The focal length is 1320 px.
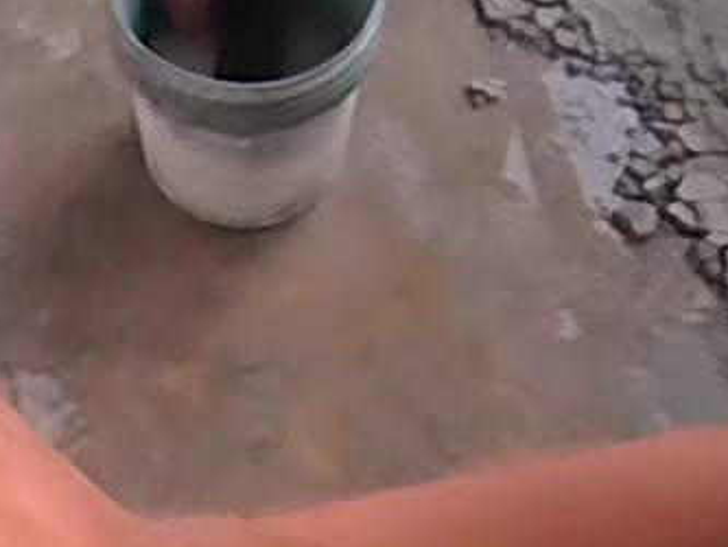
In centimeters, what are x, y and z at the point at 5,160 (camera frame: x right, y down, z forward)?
(-47.1, -14.7, 170.1)

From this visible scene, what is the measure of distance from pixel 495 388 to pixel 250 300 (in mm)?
312

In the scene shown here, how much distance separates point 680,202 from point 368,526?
1451mm

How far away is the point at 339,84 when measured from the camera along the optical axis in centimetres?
145.4

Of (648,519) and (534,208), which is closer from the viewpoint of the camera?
(648,519)

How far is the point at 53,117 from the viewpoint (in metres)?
1.74

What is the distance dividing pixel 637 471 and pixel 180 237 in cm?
128.0

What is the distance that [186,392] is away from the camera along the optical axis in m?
1.54

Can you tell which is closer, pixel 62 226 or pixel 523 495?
pixel 523 495

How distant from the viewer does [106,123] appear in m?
1.75

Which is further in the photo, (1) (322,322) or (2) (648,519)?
(1) (322,322)

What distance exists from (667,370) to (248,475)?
53.1 cm

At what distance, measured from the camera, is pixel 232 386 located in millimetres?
1556

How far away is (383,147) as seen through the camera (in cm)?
174.4

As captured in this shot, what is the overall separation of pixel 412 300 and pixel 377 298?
0.144 feet

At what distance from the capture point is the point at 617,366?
1.67 metres

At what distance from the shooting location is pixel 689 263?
68.86 inches

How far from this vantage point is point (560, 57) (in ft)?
6.24

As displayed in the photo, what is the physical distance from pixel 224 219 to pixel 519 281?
14.94 inches

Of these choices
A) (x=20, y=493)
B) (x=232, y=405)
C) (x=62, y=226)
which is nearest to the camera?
(x=20, y=493)

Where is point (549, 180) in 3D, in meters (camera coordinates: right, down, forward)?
(0.240, -0.122, 1.762)

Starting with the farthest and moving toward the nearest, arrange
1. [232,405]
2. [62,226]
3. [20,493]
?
[62,226], [232,405], [20,493]

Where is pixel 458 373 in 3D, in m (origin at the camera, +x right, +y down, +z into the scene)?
(0.111, 0.118, 1.630)
